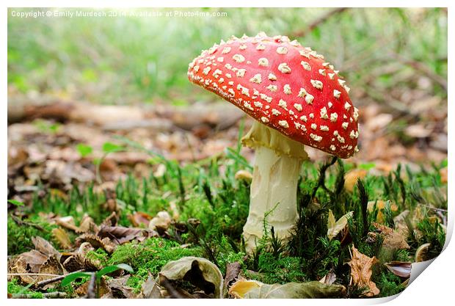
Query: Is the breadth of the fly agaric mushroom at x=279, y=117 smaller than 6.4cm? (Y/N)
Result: N
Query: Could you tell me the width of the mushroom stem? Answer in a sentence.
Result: A gripper closing on the mushroom stem needs an opening of about 2.7cm.
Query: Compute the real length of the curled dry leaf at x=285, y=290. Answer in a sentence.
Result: The object referred to as the curled dry leaf at x=285, y=290 is roughly 6.1cm long.
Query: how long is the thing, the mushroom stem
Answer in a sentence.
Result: Measured along its longest side, the mushroom stem is about 7.1cm.
